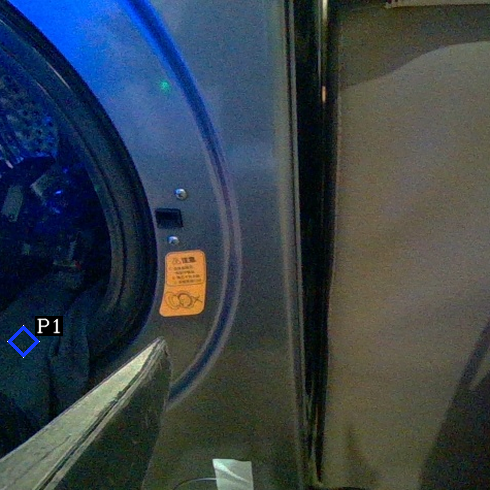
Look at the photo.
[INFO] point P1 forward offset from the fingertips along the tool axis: 193 mm.
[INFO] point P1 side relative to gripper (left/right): Left.
